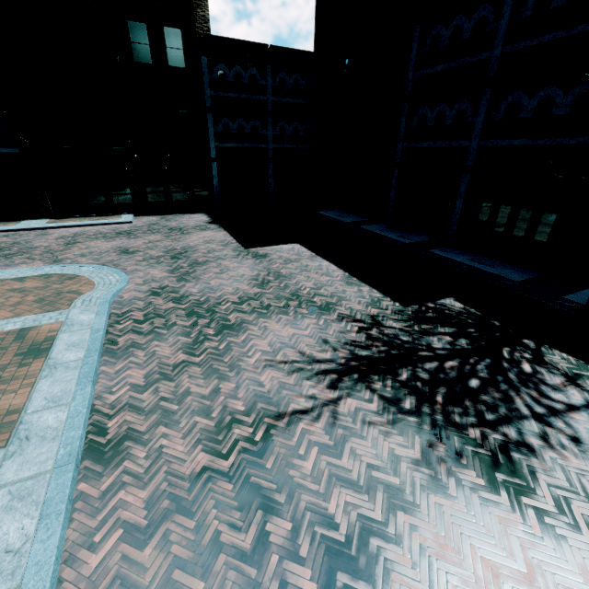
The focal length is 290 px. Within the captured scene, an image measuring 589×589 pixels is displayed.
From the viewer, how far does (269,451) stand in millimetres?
4219

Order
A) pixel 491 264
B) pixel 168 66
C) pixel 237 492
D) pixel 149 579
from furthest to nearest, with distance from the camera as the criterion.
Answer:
pixel 168 66 → pixel 491 264 → pixel 237 492 → pixel 149 579

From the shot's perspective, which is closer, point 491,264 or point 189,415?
point 189,415

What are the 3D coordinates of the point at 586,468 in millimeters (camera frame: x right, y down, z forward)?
(4015, 2397, 4047)

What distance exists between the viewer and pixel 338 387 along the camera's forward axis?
538 cm

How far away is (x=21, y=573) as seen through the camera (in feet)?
9.37

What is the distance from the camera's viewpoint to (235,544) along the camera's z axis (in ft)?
10.5

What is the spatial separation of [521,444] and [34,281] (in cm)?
1305

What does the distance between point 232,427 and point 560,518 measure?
169 inches

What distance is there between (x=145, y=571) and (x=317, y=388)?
10.6 feet

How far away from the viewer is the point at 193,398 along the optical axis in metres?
5.11

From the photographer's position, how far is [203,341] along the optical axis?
663 centimetres

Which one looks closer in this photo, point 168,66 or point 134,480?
point 134,480

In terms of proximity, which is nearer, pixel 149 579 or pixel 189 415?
pixel 149 579

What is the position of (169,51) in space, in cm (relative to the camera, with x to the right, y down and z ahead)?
(-724, -1413, 1709)

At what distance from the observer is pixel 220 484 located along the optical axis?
379 centimetres

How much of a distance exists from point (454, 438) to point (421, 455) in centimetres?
67

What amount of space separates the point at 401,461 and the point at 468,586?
4.38ft

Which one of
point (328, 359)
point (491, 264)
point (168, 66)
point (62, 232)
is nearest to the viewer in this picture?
point (328, 359)

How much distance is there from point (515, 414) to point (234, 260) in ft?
31.6

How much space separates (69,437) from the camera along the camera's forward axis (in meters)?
4.20

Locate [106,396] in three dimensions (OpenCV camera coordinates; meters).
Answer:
(-3.27, 1.77, 5.12)

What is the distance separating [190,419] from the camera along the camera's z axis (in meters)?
4.71
